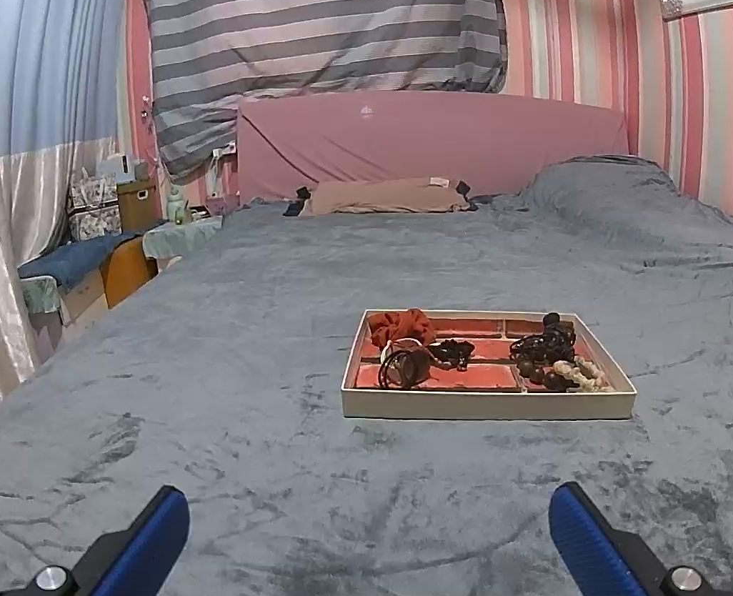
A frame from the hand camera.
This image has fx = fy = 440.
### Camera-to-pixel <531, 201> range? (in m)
~1.74 m

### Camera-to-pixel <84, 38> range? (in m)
~1.61 m

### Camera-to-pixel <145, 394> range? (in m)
~0.51 m

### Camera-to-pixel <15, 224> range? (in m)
~1.48 m

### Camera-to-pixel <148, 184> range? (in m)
~2.12 m

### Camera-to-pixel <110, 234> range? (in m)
~1.88 m

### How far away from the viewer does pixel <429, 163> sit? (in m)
~2.01 m

